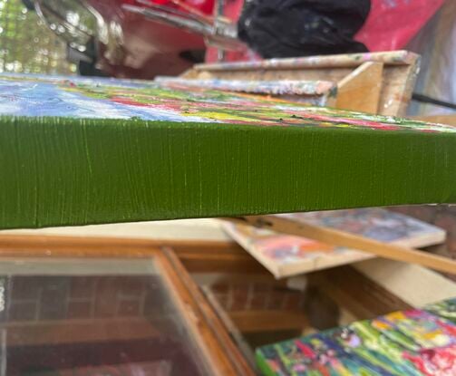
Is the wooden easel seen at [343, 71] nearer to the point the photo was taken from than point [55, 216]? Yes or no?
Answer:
No.
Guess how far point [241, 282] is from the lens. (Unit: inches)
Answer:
Around 66.5 in.
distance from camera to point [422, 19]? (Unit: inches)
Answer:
Around 50.9 in.
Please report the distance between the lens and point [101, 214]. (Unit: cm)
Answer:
Around 63.3 cm.
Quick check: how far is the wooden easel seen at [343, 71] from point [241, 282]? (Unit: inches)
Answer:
Around 26.7 in.
